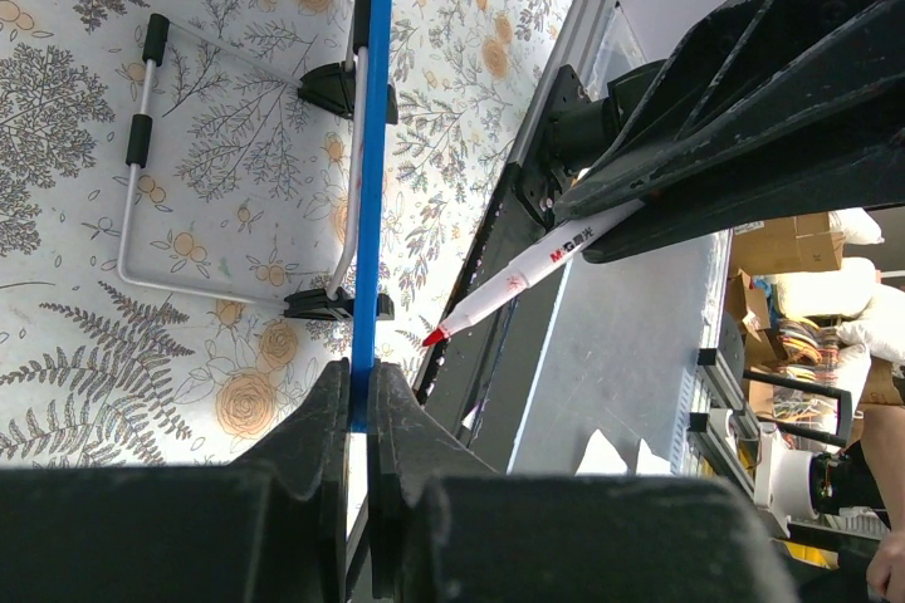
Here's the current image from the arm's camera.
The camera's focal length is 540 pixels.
Measured sideways from the fingers, the position of the marker is 6.1 cm right.
The depth at the marker is 15.8 cm.
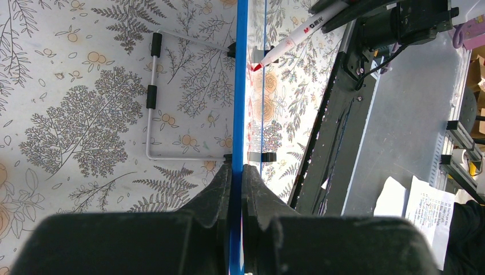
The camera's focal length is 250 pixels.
Measured sideways from the fingers, the position of the marker is 5.6 cm right.
The depth at the marker is 17.0 cm.
